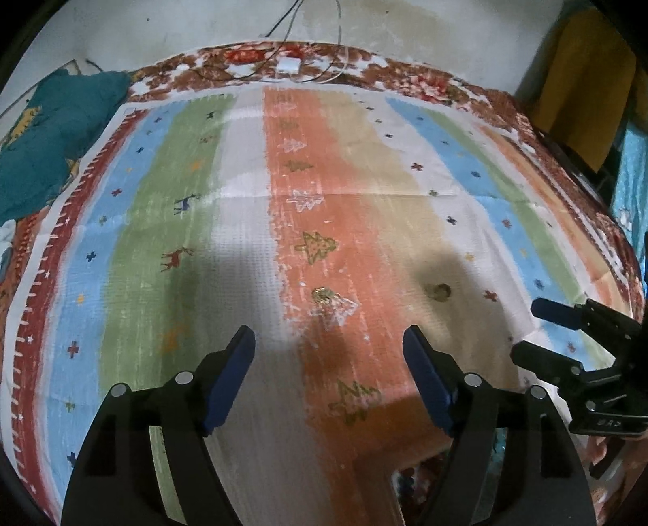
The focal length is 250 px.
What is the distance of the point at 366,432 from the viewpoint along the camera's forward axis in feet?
0.52

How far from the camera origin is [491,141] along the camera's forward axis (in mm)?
574

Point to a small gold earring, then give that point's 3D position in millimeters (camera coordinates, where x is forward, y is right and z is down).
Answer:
(322, 296), at (218, -5, 25)

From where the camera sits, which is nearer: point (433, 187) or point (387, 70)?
point (433, 187)

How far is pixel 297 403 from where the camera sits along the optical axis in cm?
16.5

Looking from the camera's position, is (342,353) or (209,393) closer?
(209,393)

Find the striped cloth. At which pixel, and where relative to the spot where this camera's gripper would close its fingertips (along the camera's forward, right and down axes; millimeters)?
(242, 202), offset (136, -98, -110)

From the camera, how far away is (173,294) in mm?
193

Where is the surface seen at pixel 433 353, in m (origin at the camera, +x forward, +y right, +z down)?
(0.089, 0.042, 0.034)

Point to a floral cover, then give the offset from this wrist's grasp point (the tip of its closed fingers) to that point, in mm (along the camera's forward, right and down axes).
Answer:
[364, 65], offset (497, 122, -715)

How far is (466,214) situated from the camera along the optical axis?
1.053 feet

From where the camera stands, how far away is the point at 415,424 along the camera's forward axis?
16.7cm

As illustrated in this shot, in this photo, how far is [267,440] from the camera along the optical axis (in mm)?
144

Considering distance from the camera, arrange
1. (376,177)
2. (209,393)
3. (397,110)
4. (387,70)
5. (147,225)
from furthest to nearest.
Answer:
1. (387,70)
2. (397,110)
3. (376,177)
4. (147,225)
5. (209,393)

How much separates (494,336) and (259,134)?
1.417 ft

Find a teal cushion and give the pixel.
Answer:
[53, 134]

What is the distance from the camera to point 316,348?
0.626 ft

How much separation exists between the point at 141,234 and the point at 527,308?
47.6 centimetres

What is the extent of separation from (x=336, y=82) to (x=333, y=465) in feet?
2.54

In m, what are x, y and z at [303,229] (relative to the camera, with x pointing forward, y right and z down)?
(0.258, -0.026, -0.040)

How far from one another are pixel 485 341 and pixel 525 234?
262mm
